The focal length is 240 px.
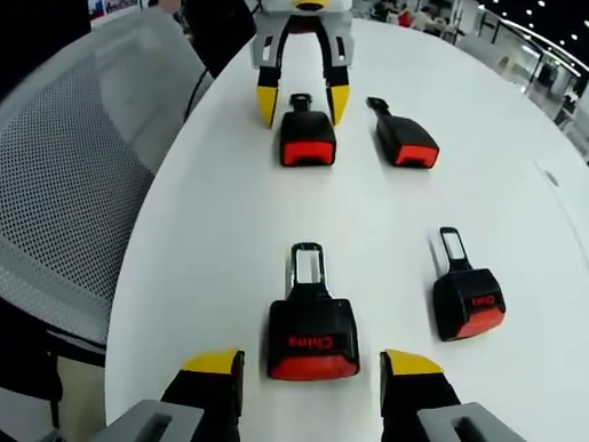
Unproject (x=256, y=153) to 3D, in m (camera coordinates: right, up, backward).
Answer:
(-0.040, 0.072, -0.249)

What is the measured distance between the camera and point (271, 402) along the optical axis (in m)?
0.12

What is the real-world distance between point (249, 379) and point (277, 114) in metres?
0.29

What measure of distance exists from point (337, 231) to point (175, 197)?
15.6cm

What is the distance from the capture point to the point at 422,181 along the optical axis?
0.750ft

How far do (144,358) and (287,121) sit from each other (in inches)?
9.80

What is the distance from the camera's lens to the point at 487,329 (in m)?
0.12

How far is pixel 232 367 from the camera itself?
0.270 feet

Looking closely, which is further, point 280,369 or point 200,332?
point 200,332

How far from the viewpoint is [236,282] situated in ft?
0.55

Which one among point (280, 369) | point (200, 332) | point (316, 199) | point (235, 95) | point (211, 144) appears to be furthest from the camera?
point (235, 95)

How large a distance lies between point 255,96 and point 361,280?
30.1cm

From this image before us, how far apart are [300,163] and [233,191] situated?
0.07 meters

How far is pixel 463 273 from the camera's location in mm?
144

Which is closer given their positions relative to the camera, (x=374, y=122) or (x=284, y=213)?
(x=284, y=213)

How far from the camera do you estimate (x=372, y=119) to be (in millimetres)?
292

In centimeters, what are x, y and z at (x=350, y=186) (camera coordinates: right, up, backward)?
(5.2, 3.2, -22.0)

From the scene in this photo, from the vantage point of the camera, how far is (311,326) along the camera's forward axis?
0.12 meters

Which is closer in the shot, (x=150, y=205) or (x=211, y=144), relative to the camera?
(x=150, y=205)

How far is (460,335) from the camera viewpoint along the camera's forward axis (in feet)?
0.40

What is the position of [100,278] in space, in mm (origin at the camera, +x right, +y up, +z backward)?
(-181, -49, -167)

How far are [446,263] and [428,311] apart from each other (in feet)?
0.16

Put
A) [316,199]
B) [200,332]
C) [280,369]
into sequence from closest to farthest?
[280,369] → [200,332] → [316,199]
